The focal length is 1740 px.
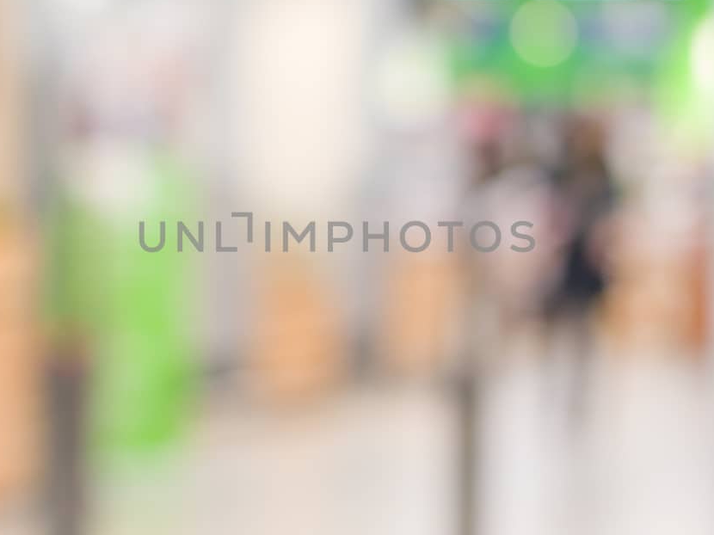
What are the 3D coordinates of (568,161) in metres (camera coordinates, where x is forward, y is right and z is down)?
(7.02, 0.85, -0.43)

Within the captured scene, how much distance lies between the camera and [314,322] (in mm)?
10029

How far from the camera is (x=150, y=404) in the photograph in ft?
25.7

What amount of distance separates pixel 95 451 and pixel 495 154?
6.04 ft

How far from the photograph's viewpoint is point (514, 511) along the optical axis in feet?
21.8

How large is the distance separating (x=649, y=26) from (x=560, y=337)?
38.5 ft

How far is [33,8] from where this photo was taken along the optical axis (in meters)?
7.73

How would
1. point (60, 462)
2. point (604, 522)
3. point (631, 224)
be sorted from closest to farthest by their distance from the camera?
point (60, 462) < point (604, 522) < point (631, 224)

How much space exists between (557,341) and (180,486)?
89.0 inches

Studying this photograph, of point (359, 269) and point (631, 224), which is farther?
point (631, 224)

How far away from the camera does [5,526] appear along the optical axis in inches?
242

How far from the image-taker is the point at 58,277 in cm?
749

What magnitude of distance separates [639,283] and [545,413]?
4822 mm

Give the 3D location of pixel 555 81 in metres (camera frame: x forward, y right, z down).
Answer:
(18.98, 2.16, -2.03)

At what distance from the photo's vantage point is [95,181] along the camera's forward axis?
7526mm

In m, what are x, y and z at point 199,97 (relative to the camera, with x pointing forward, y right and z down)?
(9.44, -0.86, -0.92)

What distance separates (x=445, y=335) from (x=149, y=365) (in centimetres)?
358

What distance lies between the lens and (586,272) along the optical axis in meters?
7.88

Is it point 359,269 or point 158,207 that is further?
point 359,269

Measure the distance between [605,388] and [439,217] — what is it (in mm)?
7670

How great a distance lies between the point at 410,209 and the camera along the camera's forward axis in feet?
35.3

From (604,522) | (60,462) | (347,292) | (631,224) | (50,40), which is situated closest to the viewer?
(60,462)
